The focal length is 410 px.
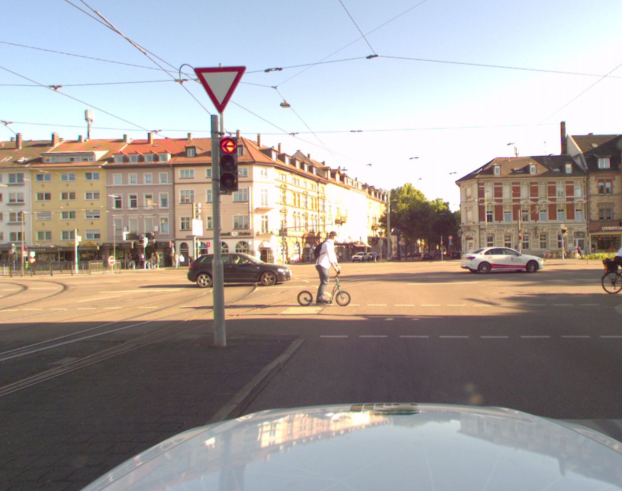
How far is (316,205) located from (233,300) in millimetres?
62252

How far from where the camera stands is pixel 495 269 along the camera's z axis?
20.9m

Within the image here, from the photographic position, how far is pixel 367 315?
9042 mm

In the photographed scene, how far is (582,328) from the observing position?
269 inches

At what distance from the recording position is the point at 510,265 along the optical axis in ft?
68.2

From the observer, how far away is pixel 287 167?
64.0 meters

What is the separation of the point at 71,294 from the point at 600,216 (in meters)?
59.7

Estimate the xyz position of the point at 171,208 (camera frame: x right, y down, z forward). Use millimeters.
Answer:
(-19007, -5120, 62530)

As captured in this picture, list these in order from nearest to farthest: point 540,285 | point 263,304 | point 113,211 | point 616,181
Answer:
point 263,304 → point 540,285 → point 616,181 → point 113,211

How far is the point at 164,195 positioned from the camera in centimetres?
6290

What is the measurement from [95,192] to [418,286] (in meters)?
60.5

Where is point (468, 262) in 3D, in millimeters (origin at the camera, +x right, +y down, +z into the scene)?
(8503, 904, 20908)

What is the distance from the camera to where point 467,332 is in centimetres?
694

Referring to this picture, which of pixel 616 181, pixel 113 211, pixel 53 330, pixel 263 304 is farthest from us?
pixel 113 211

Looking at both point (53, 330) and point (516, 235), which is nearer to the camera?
point (53, 330)

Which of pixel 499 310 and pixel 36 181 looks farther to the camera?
pixel 36 181

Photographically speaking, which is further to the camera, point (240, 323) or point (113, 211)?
point (113, 211)

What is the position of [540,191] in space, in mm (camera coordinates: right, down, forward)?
(32193, -7443, 52877)

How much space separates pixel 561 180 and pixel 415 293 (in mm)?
51311

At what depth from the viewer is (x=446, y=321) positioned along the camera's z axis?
26.3 ft

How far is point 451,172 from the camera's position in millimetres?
21632

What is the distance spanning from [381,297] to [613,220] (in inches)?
2192

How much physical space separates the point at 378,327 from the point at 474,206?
173 feet
